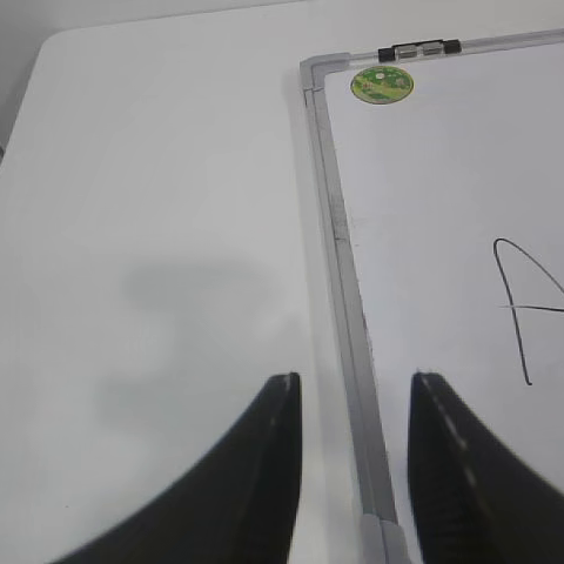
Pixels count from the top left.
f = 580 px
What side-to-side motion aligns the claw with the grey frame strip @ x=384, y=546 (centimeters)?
right 1.7 cm
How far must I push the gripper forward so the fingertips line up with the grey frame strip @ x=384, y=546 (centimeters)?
12.6 cm
